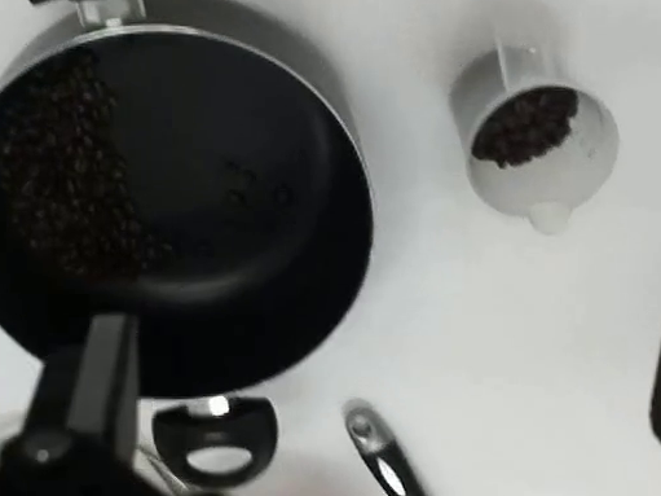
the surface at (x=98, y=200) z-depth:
63.8cm
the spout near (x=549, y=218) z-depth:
60.1cm
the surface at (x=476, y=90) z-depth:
59.2cm
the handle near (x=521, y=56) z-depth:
60.3cm
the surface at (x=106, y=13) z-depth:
48.6cm
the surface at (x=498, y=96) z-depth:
55.2cm
